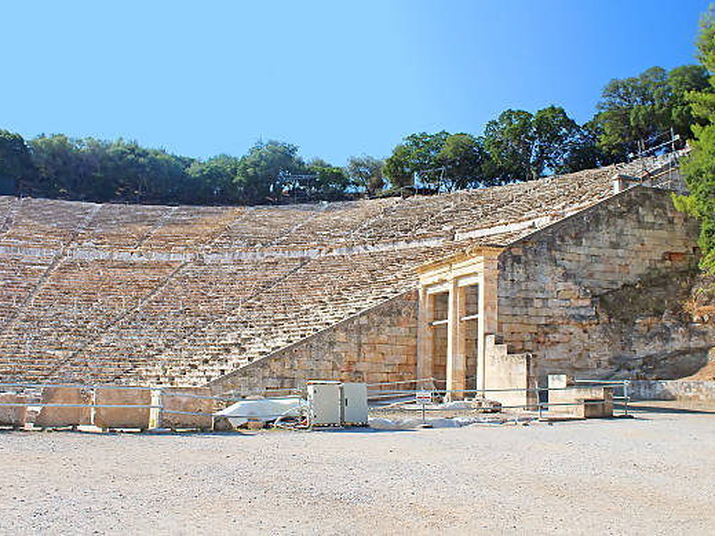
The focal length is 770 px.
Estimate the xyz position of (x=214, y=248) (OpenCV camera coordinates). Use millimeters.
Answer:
(-5682, -765, 30483)

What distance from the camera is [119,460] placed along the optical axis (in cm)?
765

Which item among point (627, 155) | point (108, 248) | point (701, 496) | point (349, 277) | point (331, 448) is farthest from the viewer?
point (627, 155)

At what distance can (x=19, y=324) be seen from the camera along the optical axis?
74.9 ft

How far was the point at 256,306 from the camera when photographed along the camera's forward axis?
2312cm

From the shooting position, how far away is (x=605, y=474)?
7454mm

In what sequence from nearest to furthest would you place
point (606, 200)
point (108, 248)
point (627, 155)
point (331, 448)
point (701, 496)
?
point (701, 496)
point (331, 448)
point (606, 200)
point (108, 248)
point (627, 155)

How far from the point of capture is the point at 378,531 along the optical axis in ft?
16.4

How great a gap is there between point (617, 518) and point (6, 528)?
410 cm

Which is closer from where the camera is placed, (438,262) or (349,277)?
(438,262)

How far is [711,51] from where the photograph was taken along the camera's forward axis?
21.8 metres

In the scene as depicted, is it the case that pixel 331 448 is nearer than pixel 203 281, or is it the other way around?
pixel 331 448

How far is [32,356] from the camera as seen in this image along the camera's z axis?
68.0 feet

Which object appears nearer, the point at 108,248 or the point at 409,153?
the point at 108,248

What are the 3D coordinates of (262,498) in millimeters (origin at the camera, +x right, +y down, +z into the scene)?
(-733, 1773, 5929)

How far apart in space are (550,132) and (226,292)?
25.7 meters

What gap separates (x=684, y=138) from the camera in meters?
40.4

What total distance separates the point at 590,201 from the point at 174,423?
53.3 feet

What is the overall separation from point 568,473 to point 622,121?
39.3 meters

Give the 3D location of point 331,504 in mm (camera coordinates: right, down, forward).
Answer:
(-195, 1766, 5740)

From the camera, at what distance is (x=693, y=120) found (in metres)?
40.2

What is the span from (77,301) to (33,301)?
1.36m

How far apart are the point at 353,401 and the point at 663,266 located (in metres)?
10.1
